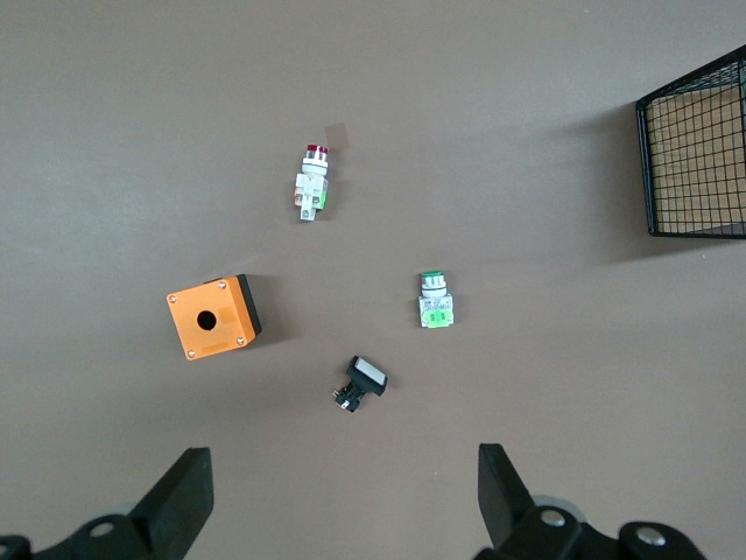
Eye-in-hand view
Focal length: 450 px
**Question:** Do you know how far the fingertips are from the orange box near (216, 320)? Tell me briefly.
**Answer:** 0.370 m from the fingertips.

